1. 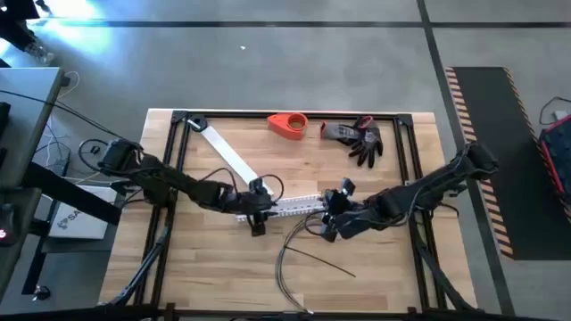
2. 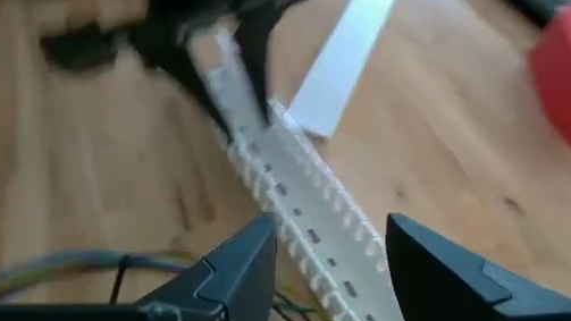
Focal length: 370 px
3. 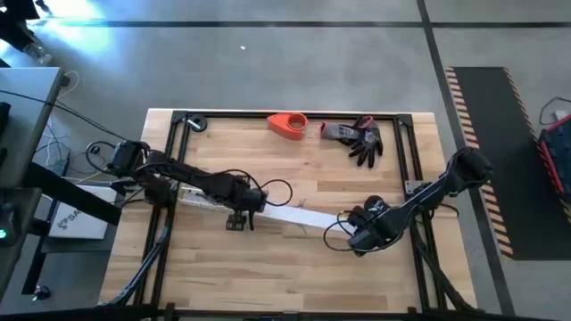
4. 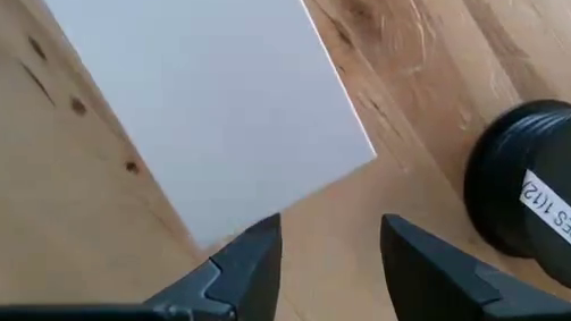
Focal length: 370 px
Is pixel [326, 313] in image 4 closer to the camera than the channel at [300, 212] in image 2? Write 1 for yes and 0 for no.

1

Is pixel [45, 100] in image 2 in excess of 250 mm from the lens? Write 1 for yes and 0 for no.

1

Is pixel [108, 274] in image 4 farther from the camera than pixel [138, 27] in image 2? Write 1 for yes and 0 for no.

0

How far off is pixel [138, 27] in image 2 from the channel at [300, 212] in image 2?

175 mm

